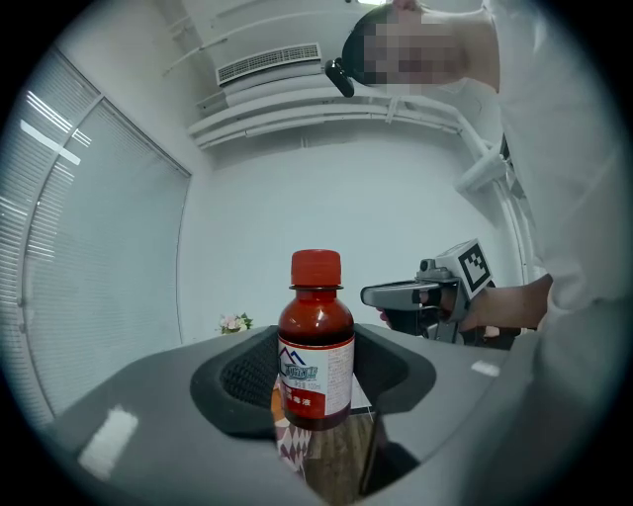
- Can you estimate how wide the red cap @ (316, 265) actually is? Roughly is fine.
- 1in or so.
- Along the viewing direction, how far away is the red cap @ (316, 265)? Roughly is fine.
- Maybe 3in.
